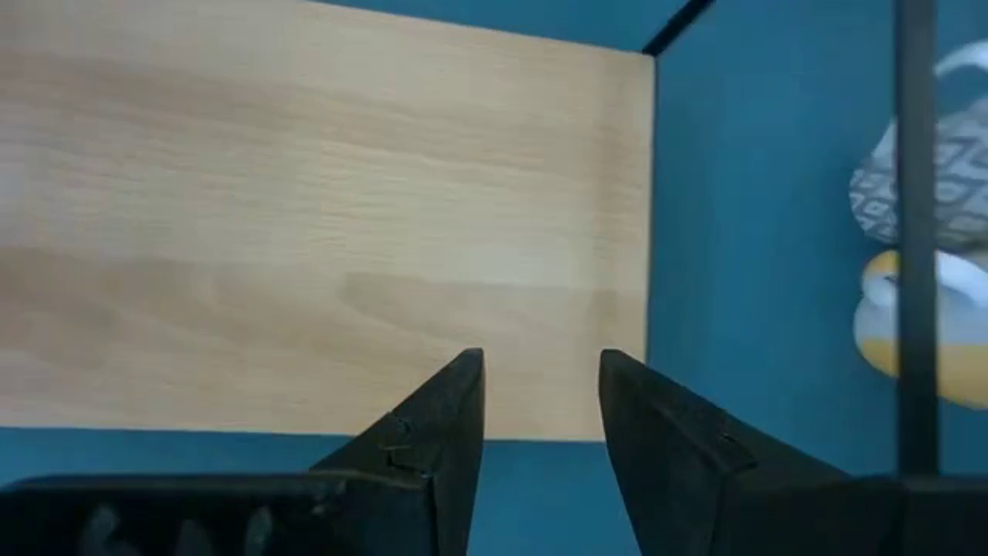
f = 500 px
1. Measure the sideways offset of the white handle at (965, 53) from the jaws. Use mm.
right 217
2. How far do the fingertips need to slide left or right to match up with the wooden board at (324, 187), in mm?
left 89
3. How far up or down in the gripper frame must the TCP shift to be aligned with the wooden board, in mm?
up 19
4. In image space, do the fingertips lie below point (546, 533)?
no
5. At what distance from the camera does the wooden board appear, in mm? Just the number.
226
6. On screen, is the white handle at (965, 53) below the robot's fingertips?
no
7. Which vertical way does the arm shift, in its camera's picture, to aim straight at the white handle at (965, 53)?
up
